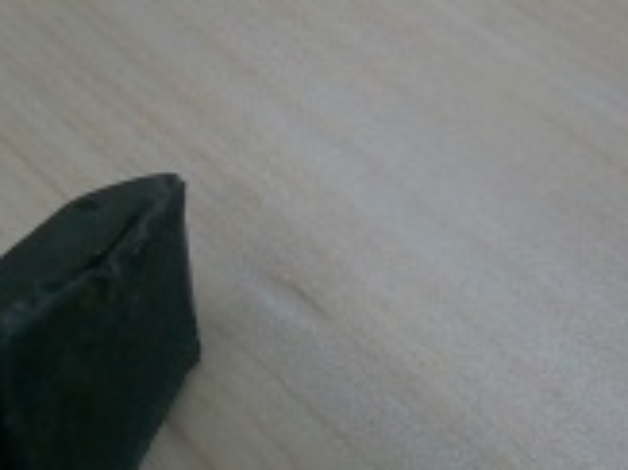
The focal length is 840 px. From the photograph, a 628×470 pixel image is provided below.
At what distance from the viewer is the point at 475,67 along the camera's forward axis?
118mm

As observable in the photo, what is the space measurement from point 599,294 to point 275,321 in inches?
1.60

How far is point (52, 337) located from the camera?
0.225 ft

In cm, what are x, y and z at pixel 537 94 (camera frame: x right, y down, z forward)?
(3.2, -2.0, 11.5)

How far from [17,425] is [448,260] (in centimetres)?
5.8

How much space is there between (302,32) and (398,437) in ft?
0.197

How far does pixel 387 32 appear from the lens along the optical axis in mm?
122

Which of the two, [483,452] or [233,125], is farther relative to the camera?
[233,125]

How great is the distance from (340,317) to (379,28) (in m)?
0.044

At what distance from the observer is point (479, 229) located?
0.108 metres

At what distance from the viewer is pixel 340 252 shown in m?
0.110

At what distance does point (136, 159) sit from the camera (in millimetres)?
120

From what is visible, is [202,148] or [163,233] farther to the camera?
[202,148]

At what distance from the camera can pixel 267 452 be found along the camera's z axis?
0.102m

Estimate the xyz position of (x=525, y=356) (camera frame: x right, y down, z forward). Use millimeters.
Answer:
(26, 15, 101)

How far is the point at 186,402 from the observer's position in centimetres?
10.6

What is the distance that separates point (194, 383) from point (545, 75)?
0.062m

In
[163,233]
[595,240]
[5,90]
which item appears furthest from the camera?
[5,90]

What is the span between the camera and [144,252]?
0.264 feet

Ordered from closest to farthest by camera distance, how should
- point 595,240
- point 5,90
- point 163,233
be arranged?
1. point 163,233
2. point 595,240
3. point 5,90

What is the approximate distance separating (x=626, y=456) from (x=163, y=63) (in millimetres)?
83

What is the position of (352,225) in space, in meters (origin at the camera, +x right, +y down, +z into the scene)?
(0.005, -0.001, 0.111)

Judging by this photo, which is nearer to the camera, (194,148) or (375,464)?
(375,464)
